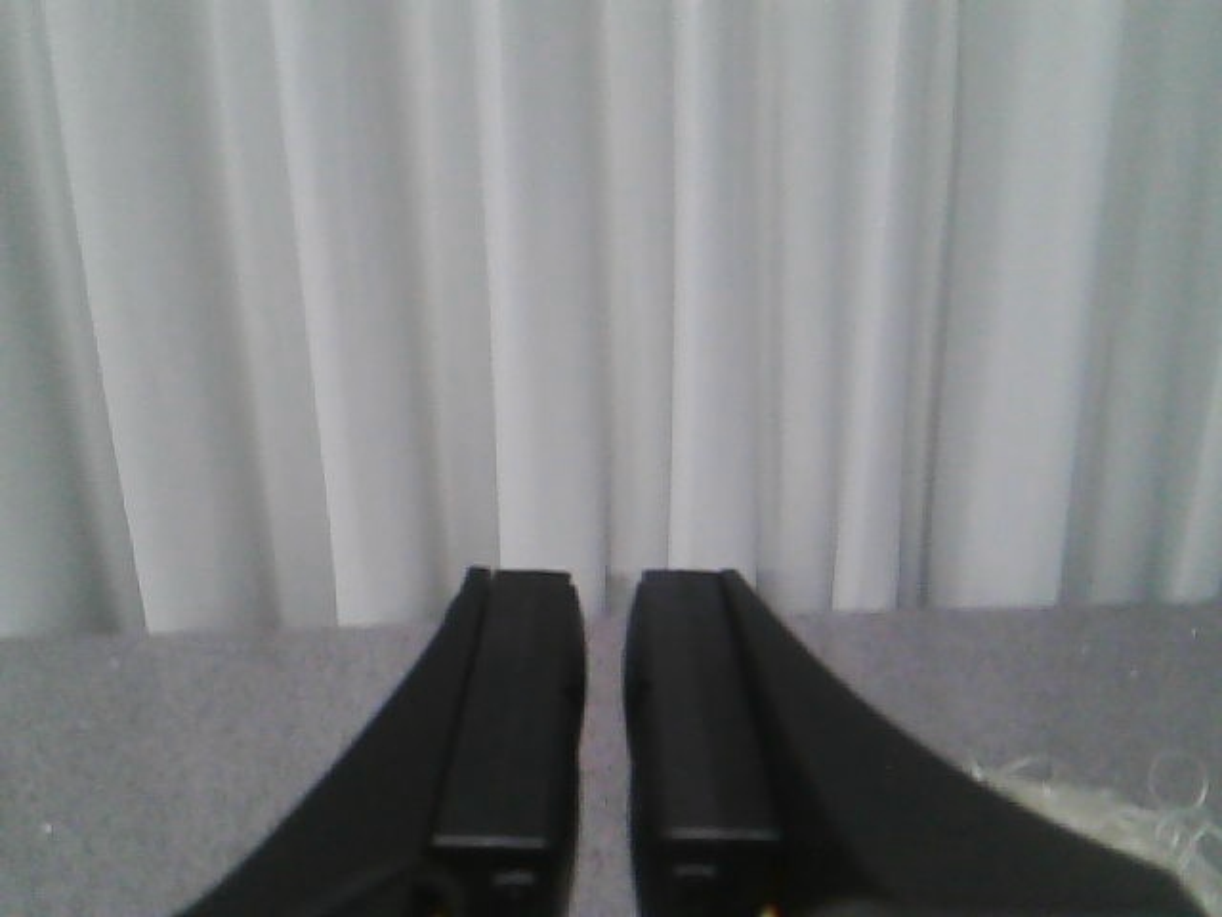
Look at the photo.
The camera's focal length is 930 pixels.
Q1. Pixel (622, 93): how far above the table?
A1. about 396 millimetres

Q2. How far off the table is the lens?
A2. about 386 millimetres

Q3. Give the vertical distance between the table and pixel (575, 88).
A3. about 400 millimetres

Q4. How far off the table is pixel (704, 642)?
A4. about 332 millimetres

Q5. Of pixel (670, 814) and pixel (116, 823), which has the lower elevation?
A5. pixel (116, 823)

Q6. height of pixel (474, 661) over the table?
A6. about 335 millimetres

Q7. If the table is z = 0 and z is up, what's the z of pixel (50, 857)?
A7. about 0 millimetres

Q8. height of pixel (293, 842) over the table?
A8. about 337 millimetres

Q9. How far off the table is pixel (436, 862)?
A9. about 334 millimetres

